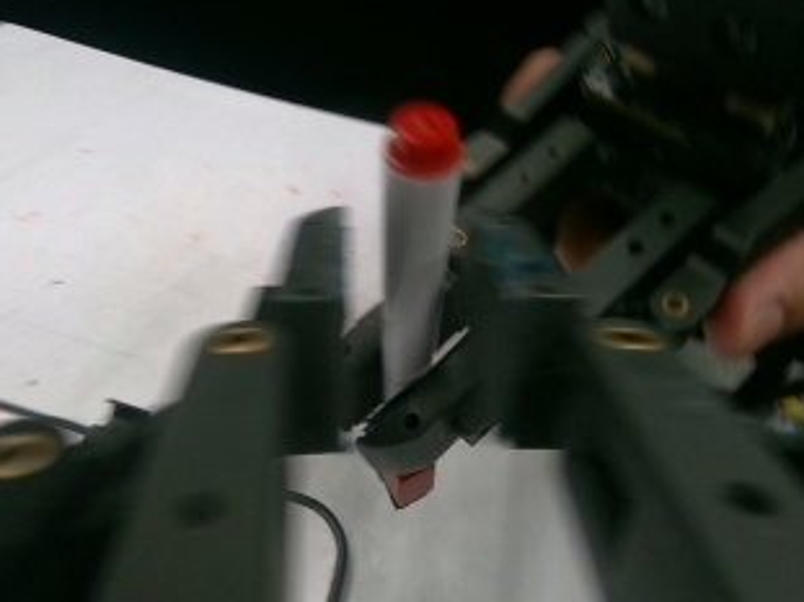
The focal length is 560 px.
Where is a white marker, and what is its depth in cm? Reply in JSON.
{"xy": [422, 156], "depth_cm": 8.5}
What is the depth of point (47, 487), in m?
0.053
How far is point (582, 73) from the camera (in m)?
0.154
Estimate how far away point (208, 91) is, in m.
0.430
